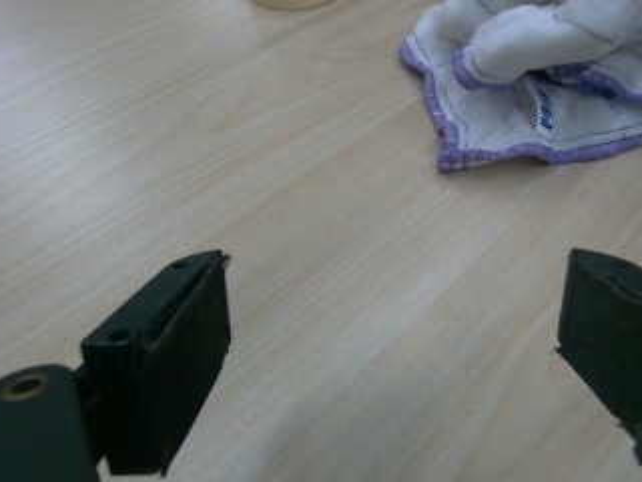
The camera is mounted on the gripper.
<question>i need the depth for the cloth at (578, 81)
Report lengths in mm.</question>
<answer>About 186 mm</answer>
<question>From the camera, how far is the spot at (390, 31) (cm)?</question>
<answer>About 26.0 cm</answer>
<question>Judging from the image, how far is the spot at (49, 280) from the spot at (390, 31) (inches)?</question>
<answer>About 8.6 in</answer>
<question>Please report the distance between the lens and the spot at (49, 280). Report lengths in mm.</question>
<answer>About 165 mm</answer>
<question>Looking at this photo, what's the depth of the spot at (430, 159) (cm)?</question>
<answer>About 18.9 cm</answer>
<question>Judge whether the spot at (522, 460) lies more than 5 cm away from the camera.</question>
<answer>Yes</answer>
